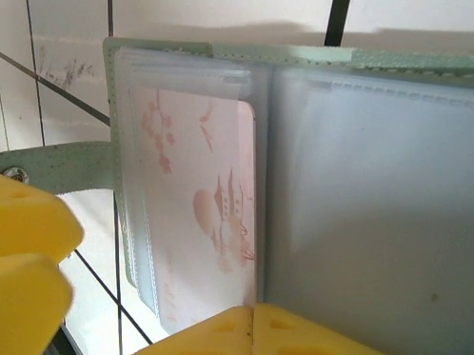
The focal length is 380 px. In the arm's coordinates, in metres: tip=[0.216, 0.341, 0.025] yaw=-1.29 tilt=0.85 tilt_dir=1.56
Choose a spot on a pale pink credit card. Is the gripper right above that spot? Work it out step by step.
Pale pink credit card: at (197, 150)
Spot straight below the gripper: (284, 308)
Error right in the image ≈ -0.018 m
Error up in the image ≈ 0.043 m
Image right, in the arm's axes = (cos(yaw), sin(yaw)) = (cos(-1.29), sin(-1.29)) = (0.277, -0.961)
Image up, in the arm's axes = (-sin(yaw), cos(yaw)) = (0.961, 0.277)
Move = error right * image right + error up * image up = -0.018 * (0.277, -0.961) + 0.043 * (0.961, 0.277) = (0.036, 0.029) m
Target = tip + move = (0.216, 0.341) + (0.036, 0.029) = (0.252, 0.370) m
Length of the move = sqrt(0.036^2 + 0.029^2) = 0.046 m
Lined up (within 0.02 m)? 0.046 >= 0.02, so no
